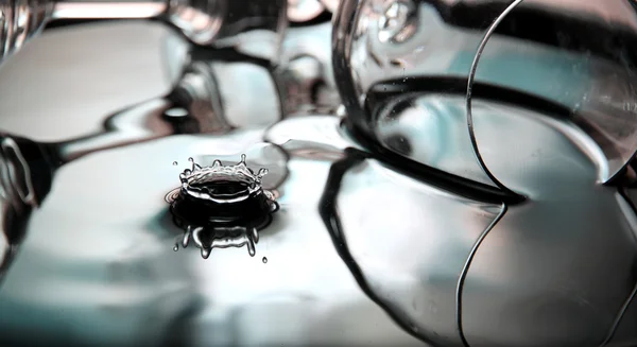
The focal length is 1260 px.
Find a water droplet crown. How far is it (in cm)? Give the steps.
Pixel: (222, 181)
Endpoints: (182, 183), (260, 181)
Size in the image = sqrt((260 - 182)^2 + (183 - 181)^2) = 78 px
Physical size: about 1.7 cm
Distance = focal length * physical size / size in the image = 1260 * 1.7 / 78 = 27.5 cm
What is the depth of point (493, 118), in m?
0.292
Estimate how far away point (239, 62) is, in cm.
37.9
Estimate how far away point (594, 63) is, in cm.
29.4
